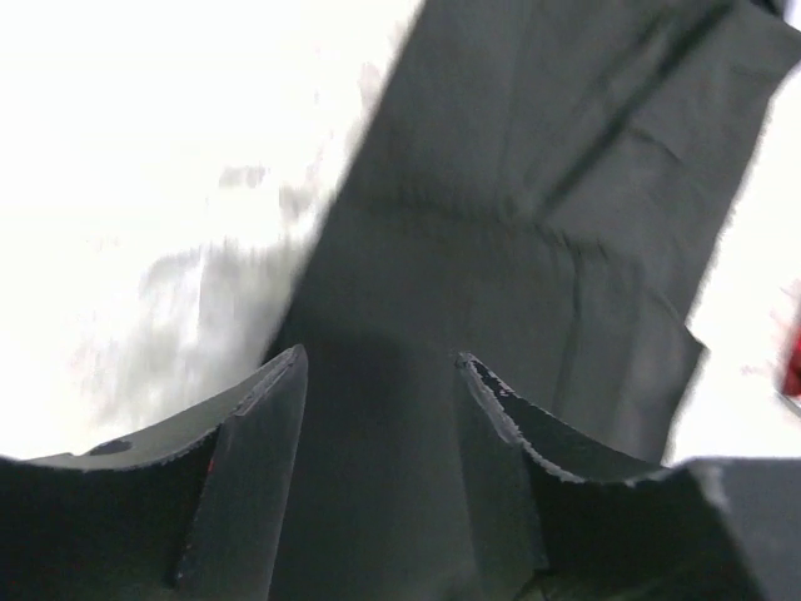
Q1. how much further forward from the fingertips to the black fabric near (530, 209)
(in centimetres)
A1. Something like 11.4 centimetres.

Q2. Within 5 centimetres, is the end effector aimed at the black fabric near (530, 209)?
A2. no

